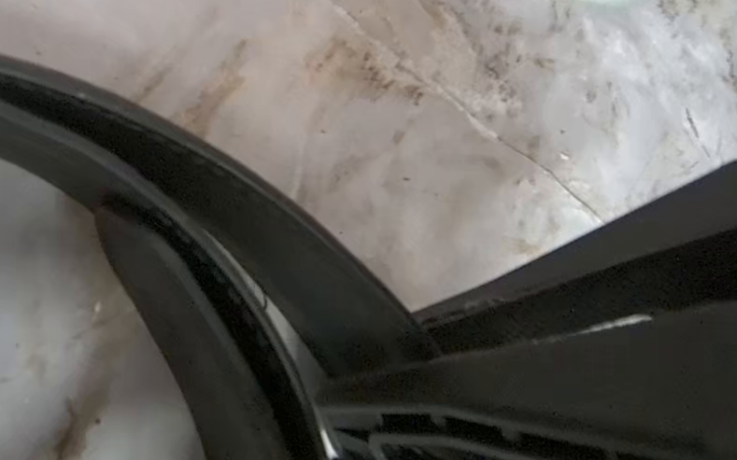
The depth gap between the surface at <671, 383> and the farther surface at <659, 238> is 0.027 m.
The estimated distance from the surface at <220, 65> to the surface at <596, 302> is 0.079 m.
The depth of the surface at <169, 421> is 0.123 m.
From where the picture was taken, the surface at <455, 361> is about 0.112 m away.
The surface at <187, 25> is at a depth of 0.129 m.
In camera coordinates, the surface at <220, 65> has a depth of 0.134 m.
